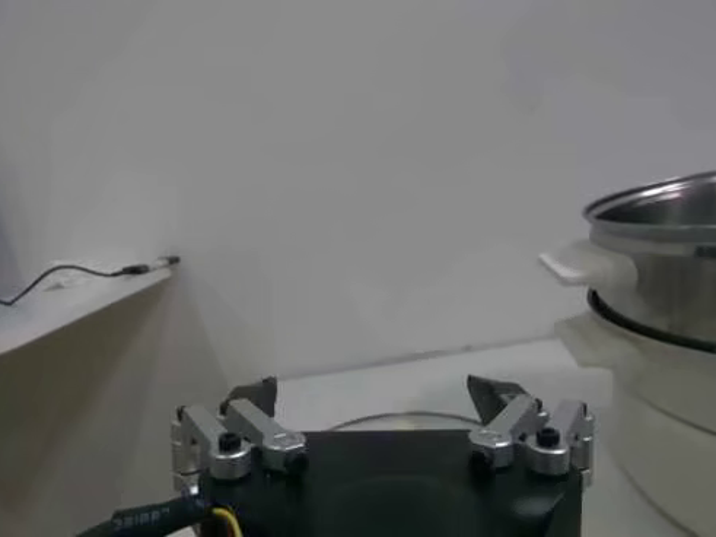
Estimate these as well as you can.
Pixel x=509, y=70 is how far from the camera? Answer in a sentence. The image puts pixel x=509, y=70 at a depth of 63.5 centimeters.
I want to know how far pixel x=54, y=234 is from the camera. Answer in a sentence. Pixel x=54, y=234 appears at a camera distance of 74.4 centimeters.
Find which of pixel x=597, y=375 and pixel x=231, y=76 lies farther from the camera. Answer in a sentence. Of the pair pixel x=597, y=375 and pixel x=231, y=76, the one farther out is pixel x=231, y=76.
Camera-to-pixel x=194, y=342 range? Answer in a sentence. The image puts pixel x=194, y=342 at a depth of 75.9 centimeters.
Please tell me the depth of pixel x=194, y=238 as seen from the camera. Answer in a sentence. The distance from the camera to pixel x=194, y=238 is 72.4 centimeters.
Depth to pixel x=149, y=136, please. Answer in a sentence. The image puts pixel x=149, y=136 at a depth of 69.8 centimeters.
